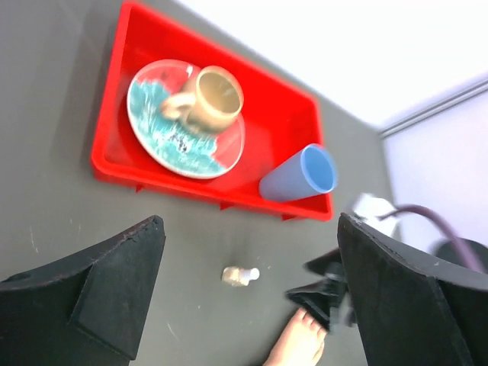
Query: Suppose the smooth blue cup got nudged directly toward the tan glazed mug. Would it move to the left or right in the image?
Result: Left
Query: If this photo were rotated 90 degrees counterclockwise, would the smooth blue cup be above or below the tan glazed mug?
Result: Above
